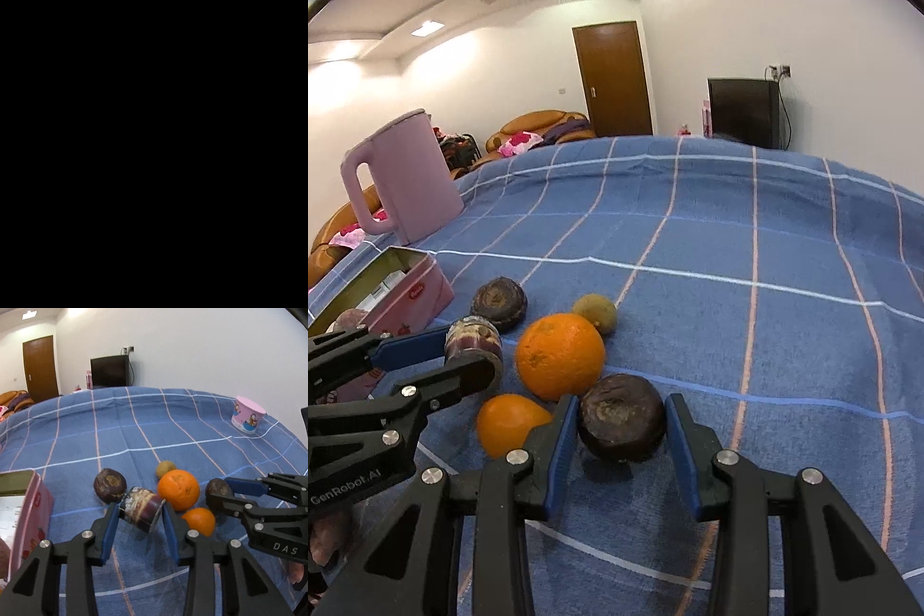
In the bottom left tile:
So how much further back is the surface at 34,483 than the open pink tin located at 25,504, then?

approximately 2.1 cm

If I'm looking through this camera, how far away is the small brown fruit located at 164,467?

approximately 17.7 cm

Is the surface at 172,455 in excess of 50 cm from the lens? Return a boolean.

false

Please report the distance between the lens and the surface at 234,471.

approximately 21.3 cm

